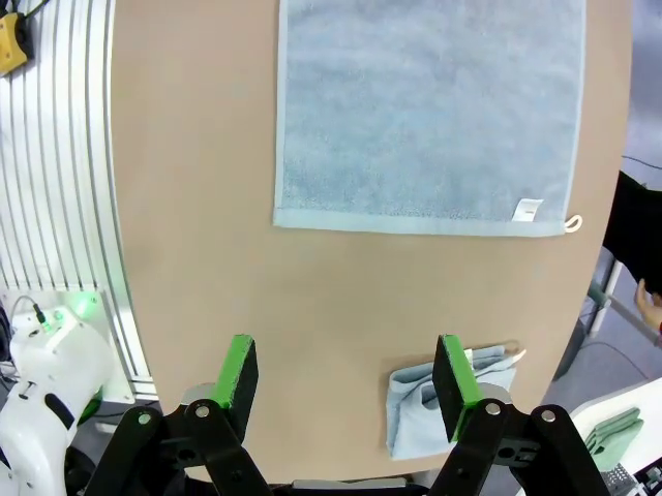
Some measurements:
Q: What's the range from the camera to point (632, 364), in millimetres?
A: I'd estimate 1927 mm.
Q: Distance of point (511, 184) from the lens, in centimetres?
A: Estimated at 37.1 cm.
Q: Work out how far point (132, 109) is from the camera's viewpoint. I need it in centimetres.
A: 29.7 cm or so.
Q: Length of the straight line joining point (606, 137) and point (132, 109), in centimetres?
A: Looks like 53.4 cm.
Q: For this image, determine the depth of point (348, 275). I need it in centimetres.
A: Depth: 39.4 cm.
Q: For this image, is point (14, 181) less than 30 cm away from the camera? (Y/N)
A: N
